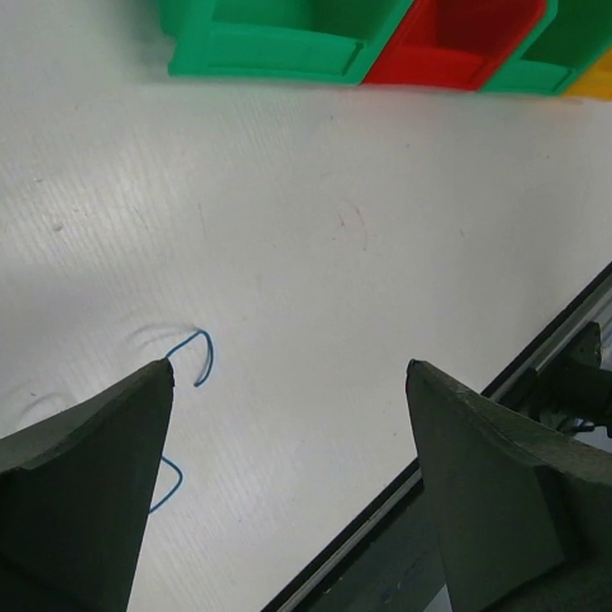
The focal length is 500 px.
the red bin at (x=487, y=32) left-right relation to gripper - right
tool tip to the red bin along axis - 11.2 inches
